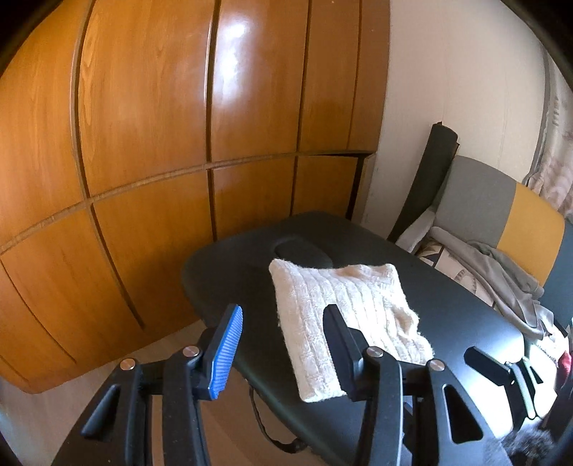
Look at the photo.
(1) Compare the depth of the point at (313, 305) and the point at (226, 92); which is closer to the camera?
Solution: the point at (313, 305)
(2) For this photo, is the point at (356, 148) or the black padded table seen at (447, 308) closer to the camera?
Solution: the black padded table seen at (447, 308)
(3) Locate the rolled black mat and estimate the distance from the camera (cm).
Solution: (430, 179), 93.6 cm
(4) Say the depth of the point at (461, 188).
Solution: 79.1 cm
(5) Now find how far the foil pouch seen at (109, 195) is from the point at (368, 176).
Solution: I can't find the foil pouch in this picture.
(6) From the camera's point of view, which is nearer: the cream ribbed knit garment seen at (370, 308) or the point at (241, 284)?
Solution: the cream ribbed knit garment seen at (370, 308)
